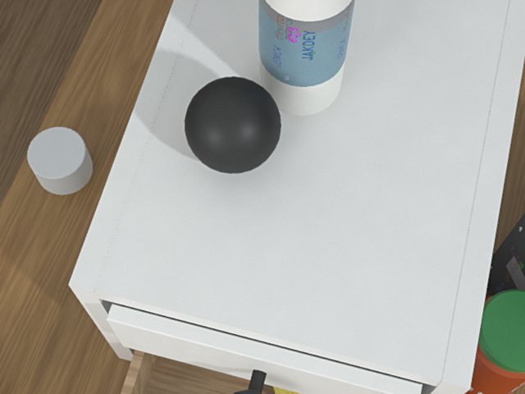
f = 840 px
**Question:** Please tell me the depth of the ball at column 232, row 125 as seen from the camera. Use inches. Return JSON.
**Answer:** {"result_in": 21}

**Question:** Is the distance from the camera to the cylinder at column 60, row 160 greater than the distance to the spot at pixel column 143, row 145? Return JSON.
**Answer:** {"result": true}

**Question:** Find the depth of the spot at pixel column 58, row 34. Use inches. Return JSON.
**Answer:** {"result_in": 69}

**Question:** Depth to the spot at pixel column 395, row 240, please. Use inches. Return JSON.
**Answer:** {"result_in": 22}

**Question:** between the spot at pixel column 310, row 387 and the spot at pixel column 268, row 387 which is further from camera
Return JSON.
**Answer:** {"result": "spot at pixel column 268, row 387"}

